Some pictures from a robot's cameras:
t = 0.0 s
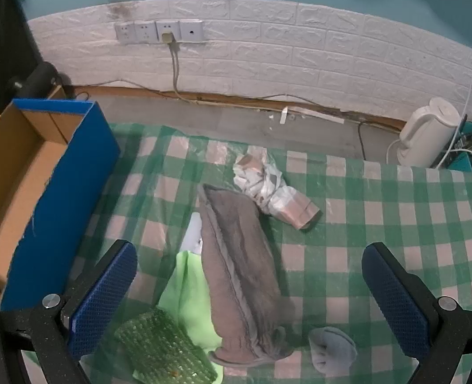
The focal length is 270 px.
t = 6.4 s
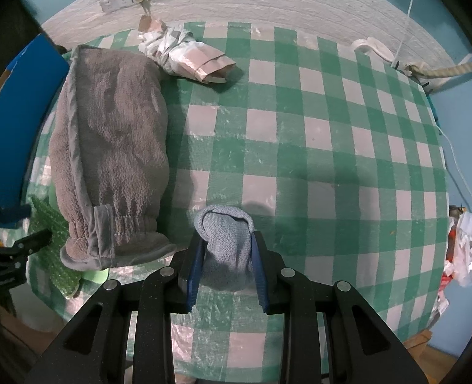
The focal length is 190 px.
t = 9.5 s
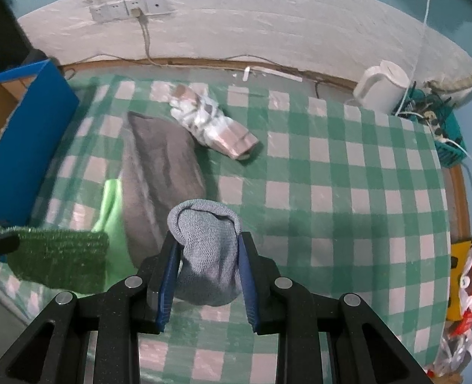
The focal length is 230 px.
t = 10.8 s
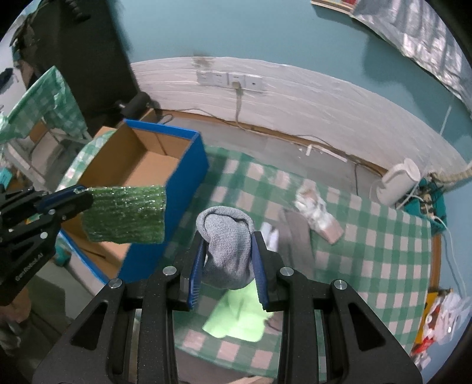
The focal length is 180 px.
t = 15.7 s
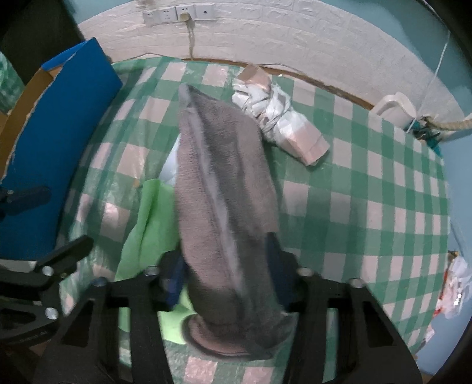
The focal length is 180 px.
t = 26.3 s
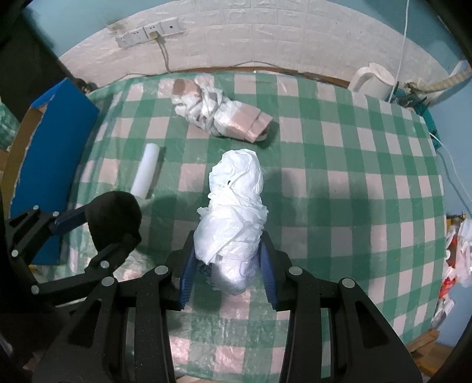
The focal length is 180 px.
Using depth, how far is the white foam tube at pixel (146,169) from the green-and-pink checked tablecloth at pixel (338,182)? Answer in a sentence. From the white foam tube at pixel (146,169) to the green-and-pink checked tablecloth at pixel (338,182) it is 236 millimeters.
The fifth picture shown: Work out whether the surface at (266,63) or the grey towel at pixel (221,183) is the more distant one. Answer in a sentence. Measured from the camera, the farther of the surface at (266,63) and the grey towel at pixel (221,183) is the surface at (266,63).
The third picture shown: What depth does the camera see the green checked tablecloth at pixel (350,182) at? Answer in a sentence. The green checked tablecloth at pixel (350,182) lies at roughly 298 millimeters from the camera.
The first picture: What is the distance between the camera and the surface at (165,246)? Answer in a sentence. From where the picture was taken, the surface at (165,246) is about 336 millimeters away.
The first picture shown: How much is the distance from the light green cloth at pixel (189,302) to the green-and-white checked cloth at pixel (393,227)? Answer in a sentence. In the real scene, the light green cloth at pixel (189,302) and the green-and-white checked cloth at pixel (393,227) are separated by 297 millimeters, point to point.
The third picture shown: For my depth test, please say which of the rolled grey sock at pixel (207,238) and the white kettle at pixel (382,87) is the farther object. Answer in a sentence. Of the rolled grey sock at pixel (207,238) and the white kettle at pixel (382,87), the one sitting further away is the white kettle.
